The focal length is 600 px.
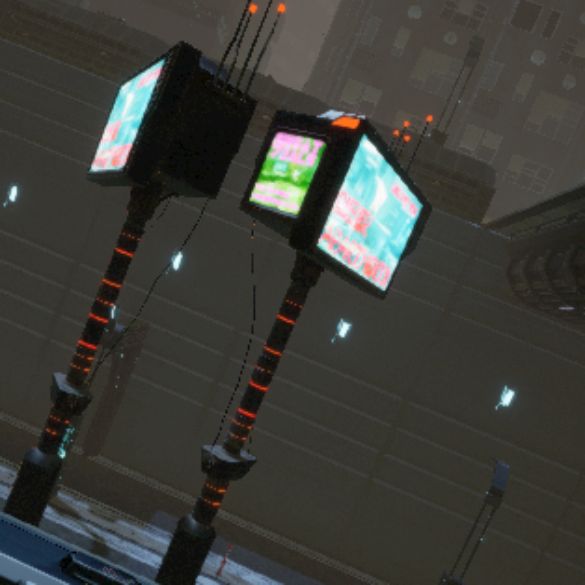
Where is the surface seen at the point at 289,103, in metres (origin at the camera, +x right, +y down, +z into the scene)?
(-0.25, -6.15, 20.70)

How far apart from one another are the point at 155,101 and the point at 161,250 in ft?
45.6

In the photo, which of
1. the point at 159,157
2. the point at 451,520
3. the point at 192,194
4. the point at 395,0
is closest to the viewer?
the point at 159,157

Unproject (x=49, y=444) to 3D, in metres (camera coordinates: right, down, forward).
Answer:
(-3.42, 2.14, 7.83)

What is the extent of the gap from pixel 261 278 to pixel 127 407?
6.42m

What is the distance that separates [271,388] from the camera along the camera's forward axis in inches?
779

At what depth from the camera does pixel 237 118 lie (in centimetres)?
720

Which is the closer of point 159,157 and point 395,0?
point 159,157

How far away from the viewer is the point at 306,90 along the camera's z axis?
34.6 meters

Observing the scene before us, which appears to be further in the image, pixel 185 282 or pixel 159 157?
pixel 185 282

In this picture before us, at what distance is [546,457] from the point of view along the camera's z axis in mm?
20309

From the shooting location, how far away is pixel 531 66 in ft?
99.4

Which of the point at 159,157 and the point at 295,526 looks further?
the point at 295,526

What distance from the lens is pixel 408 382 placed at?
20091 millimetres

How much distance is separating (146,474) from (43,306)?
6872 millimetres

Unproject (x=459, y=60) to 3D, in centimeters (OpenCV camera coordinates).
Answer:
(788, -1112, 3187)

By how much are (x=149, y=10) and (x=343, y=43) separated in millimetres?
10611

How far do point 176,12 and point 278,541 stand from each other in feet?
88.4

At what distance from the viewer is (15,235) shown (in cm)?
2008

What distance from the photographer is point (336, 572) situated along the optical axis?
1865 cm

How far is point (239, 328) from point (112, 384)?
4648 millimetres

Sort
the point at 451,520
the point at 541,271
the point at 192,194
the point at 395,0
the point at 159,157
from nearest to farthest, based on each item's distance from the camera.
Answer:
the point at 159,157 < the point at 192,194 < the point at 541,271 < the point at 451,520 < the point at 395,0

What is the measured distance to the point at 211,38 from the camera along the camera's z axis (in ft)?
102
